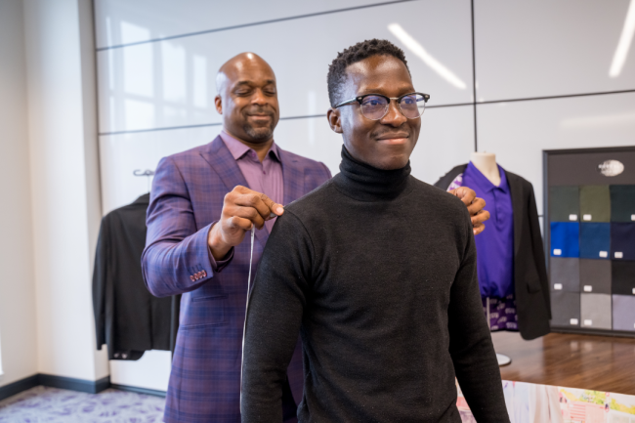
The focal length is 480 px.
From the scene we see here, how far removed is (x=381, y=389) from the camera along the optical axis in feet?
3.24

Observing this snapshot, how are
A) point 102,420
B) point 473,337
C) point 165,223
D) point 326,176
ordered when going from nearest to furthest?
point 473,337, point 165,223, point 326,176, point 102,420

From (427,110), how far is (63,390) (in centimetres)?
338

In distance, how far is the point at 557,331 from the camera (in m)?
2.48

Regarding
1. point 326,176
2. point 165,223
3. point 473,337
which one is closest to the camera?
point 473,337

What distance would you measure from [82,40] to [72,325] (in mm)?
2158

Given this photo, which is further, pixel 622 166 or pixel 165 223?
pixel 622 166

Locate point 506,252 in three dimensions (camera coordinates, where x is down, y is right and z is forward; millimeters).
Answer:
(183, 843, 2129)

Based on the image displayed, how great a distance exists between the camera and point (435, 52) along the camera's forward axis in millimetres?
2754

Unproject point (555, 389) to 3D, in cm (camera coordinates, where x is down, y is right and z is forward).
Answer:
(64, 85, 171)

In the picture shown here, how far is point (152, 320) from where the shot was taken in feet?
9.35

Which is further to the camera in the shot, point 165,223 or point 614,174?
point 614,174

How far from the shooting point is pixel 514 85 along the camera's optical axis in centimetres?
260

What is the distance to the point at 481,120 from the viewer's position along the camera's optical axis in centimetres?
269

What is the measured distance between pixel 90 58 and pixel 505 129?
9.98 ft

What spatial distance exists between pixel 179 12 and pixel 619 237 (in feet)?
10.2

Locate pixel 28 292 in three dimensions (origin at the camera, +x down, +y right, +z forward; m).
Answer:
(0.63, -2.25, 3.72)

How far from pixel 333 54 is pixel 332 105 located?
2.06 metres

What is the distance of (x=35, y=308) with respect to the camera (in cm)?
378

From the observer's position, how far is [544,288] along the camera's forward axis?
2201 millimetres

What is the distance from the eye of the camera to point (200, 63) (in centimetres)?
336

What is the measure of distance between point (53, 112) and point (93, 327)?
167 cm
